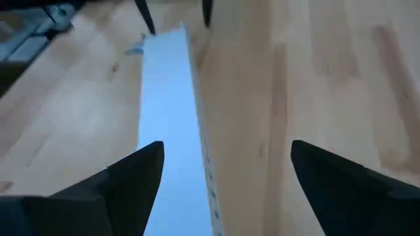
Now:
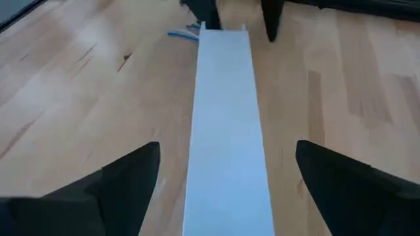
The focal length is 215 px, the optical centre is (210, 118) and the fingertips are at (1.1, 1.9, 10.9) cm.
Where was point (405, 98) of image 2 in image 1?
[376, 48]
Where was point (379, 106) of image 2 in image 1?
[348, 62]
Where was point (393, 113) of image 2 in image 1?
[362, 67]
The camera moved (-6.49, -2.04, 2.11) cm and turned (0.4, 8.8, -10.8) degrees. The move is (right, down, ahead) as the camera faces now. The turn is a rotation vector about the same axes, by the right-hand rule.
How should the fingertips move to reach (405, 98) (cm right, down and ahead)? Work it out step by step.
In image 1: (376, 48)
Lens distortion: small
Corrected for the turn = (376, 48) rotated by (-0.4, -8.8, 10.8) degrees = (337, 83)
Parallax in x = 337 - 405 = -68 px
Pixels from centre = 337 - 210 = 127 px
Depth = (focal length * move right - pixels from centre * move ahead) / parallax = (215 * (-6.49) - 127 * 2.11) / (-68) = (-1395.35 - 267.97) / (-68) = -1663.32 / (-68) = 24.5 cm
Right of the camera: about 22.5 cm
Down from the camera: about -2.4 cm
From the fingertips = (right, down, depth) - fingertips = (22.5, -2.4, 24.5) - (1.1, 1.9, 10.9) = (21.4, -4.3, 13.6) cm
If I closed now, would that point be between the fingertips? no
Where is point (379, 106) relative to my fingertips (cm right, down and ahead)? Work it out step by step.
In image 1: (348, 62)
Lens distortion: small
Corrected for the turn = (348, 62) rotated by (-0.4, -8.8, 10.8) degrees = (312, 90)
Parallax in x = 312 - 379 = -67 px
Pixels from centre = 312 - 210 = 102 px
Depth = (focal length * move right - pixels from centre * move ahead) / parallax = (215 * (-6.49) - 102 * 2.11) / (-67) = (-1395.35 - 215.22) / (-67) = -1610.57 / (-67) = 24.0 cm
Right of the camera: about 19.2 cm
Down from the camera: about -1.4 cm
From the fingertips = (right, down, depth) - fingertips = (19.2, -1.4, 24.0) - (1.1, 1.9, 10.9) = (18.1, -3.3, 13.1) cm
If I closed now, would that point be between the fingertips? no
